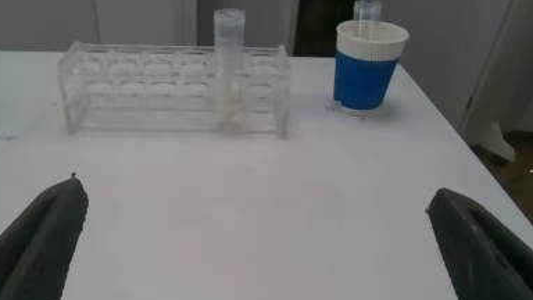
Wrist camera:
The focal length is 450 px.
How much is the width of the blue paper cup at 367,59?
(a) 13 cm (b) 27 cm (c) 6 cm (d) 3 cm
(c)
